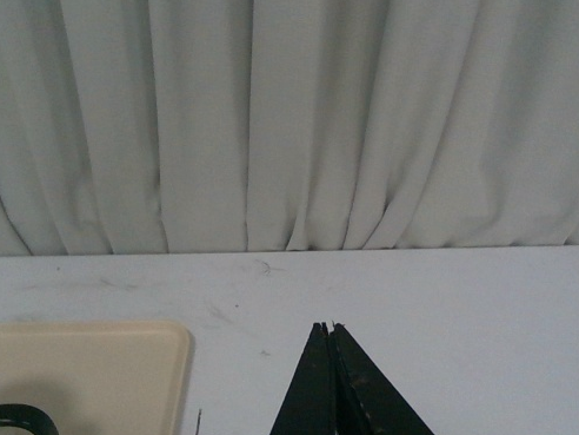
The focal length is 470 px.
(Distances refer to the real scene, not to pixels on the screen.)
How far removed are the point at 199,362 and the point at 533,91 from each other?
1.428 ft

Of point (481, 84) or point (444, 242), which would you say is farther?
point (444, 242)

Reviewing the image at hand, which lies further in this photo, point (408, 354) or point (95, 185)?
point (95, 185)

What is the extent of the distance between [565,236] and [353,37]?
1.272ft

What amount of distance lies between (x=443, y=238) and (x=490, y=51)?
0.239 meters

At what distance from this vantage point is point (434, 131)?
1.629 ft

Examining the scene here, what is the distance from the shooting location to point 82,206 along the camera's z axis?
0.543 metres

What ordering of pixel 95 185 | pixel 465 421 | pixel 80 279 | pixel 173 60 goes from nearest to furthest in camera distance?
pixel 465 421 → pixel 173 60 → pixel 95 185 → pixel 80 279

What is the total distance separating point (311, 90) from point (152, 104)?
16.1 centimetres

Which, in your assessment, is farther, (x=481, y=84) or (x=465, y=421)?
(x=481, y=84)

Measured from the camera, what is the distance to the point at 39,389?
1.320 ft

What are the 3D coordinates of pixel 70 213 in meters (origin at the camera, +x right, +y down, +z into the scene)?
(-0.260, -0.004, 0.543)

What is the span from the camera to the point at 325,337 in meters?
0.091

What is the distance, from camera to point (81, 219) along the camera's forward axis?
1.819 feet

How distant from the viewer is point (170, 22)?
42.3cm

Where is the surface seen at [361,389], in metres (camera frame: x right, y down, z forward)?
(0.012, 0.028, 0.077)

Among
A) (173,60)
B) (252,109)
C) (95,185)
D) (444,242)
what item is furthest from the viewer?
(444,242)

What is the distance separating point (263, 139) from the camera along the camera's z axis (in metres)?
0.492

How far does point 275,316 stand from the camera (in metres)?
0.500

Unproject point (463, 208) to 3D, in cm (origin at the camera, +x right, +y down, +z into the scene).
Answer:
(21.0, -1.1, 57.6)

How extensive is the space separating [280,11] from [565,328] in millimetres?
426

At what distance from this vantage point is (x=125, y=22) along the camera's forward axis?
0.422m

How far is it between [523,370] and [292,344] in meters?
0.218
